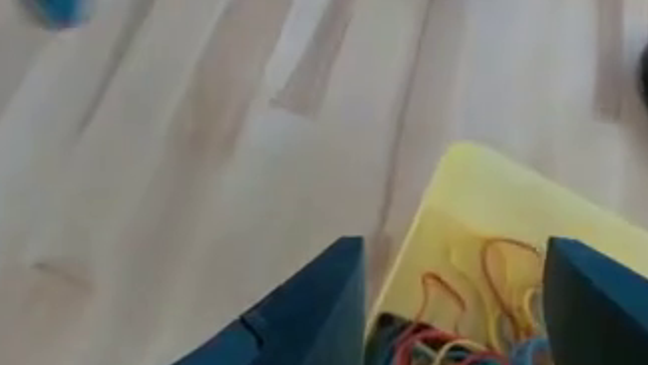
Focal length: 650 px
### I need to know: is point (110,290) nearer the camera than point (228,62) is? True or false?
true

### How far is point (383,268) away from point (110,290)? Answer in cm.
15.4

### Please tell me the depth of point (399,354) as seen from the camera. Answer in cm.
34.8

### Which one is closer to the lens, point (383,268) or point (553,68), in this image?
point (383,268)

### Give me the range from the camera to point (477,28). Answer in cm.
49.4

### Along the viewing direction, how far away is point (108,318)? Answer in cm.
36.5

